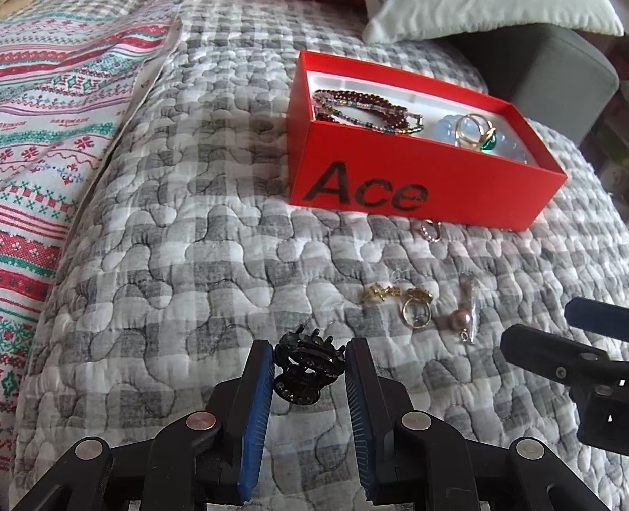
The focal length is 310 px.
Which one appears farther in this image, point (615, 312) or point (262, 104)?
point (262, 104)

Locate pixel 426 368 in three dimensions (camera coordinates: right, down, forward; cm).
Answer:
(5.3, 5.3, 16.5)

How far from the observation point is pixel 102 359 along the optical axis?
0.450 ft

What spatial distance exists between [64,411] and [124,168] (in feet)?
0.50

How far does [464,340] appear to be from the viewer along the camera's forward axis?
0.18 metres

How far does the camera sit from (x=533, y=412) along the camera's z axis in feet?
0.52

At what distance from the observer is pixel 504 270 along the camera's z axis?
0.716 ft

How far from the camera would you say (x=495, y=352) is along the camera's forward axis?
0.18 meters

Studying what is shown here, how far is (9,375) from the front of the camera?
0.504 ft

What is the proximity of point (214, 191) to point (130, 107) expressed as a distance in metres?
0.16

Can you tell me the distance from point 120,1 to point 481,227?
2.299ft

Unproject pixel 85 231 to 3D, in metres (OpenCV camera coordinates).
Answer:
(-0.138, -0.014, 0.193)

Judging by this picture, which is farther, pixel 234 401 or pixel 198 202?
pixel 198 202

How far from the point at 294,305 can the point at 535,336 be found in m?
0.11

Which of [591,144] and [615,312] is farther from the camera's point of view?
[591,144]

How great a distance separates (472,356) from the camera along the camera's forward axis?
17.4cm

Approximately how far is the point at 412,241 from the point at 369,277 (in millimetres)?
42

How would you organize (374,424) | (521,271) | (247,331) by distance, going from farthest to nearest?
(521,271), (247,331), (374,424)

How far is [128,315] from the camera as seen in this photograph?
150 mm

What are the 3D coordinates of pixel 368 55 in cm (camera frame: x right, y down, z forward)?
(6.7, -24.8, 41.3)

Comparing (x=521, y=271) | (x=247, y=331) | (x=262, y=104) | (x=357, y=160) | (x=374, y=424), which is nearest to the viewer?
(x=374, y=424)

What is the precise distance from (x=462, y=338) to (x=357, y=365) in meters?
0.10

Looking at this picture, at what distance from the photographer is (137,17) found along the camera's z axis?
0.38 meters
